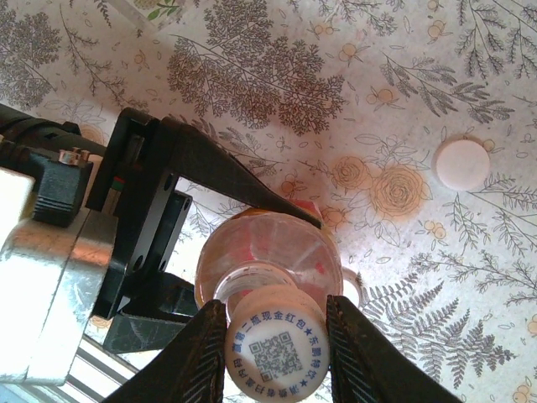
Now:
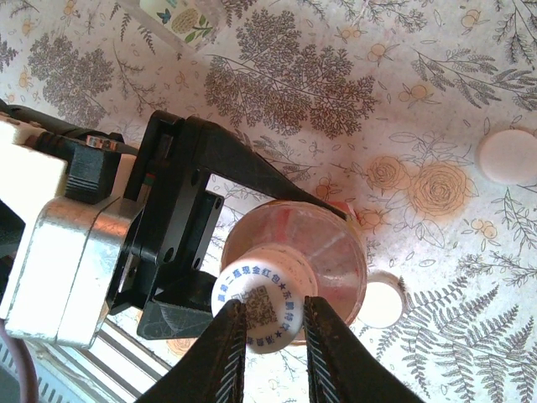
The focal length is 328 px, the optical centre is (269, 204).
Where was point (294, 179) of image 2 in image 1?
[260, 174]
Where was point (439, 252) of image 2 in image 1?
[394, 250]
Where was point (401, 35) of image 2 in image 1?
[372, 37]
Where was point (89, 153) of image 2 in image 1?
[63, 171]
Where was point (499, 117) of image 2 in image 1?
[455, 127]
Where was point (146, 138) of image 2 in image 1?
[114, 138]
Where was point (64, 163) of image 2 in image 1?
[30, 181]
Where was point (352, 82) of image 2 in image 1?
[322, 80]
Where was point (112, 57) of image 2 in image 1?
[59, 24]
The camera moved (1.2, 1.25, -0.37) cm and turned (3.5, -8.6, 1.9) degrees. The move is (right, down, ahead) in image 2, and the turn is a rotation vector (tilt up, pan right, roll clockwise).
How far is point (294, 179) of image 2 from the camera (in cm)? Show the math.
In image 1: (260, 174)
Lens distortion: small
Without the rotation = (260, 174) rotated by (-3.5, 8.6, -1.9) degrees = (309, 194)
Parallax in x = 309 − 294 = 15 px
Pixels from centre = 309 − 269 = 40 px
Depth = (focal length × move right − pixels from centre × move ahead) ÷ parallax = (328 × 1.2 − 40 × (-0.37)) ÷ 15 = (393.6 − (-14.8)) ÷ 15 = 408.4 ÷ 15 = 27.2 cm
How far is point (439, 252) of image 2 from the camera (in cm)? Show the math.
In image 1: (394, 250)
Lens distortion: small
Without the rotation = (394, 250) rotated by (-3.5, 8.6, -1.9) degrees = (458, 269)
Parallax in x = 458 − 439 = 19 px
Pixels from centre = 458 − 269 = 189 px
Depth = (focal length × move right − pixels from centre × move ahead) ÷ parallax = (328 × 1.2 − 189 × (-0.37)) ÷ 19 = (393.6 − (-69.93)) ÷ 19 = 463.53 ÷ 19 = 24.4 cm
